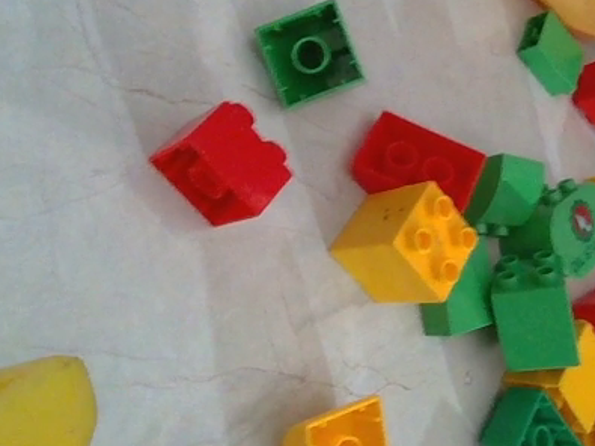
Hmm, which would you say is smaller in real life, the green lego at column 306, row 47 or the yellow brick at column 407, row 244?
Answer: the green lego
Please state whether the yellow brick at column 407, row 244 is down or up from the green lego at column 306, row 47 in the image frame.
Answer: down
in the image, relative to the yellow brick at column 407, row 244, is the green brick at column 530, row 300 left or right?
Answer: right
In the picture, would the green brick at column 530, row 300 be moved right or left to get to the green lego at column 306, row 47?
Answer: left
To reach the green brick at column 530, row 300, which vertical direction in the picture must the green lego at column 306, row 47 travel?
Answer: down
